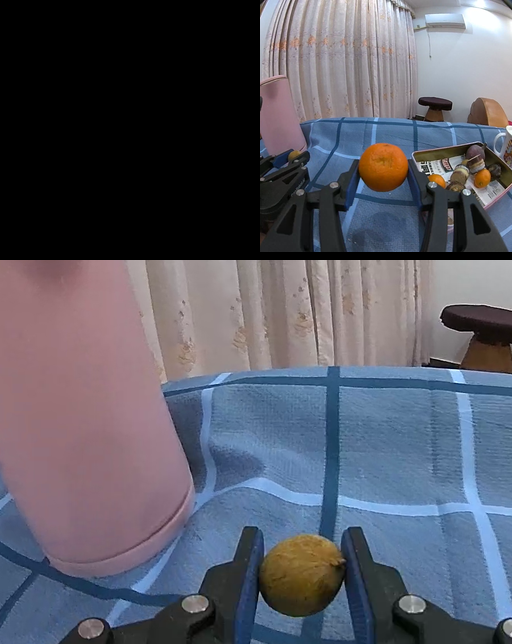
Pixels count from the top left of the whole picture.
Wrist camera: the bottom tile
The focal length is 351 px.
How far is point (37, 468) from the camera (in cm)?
15.3
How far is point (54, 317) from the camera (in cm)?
13.0
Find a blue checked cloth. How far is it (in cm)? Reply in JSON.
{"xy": [409, 443], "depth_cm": 25.4}
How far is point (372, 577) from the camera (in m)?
0.090
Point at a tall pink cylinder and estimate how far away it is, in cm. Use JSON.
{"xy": [67, 396], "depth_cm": 14.9}
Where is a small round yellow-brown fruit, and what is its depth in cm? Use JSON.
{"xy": [301, 582], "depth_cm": 9.7}
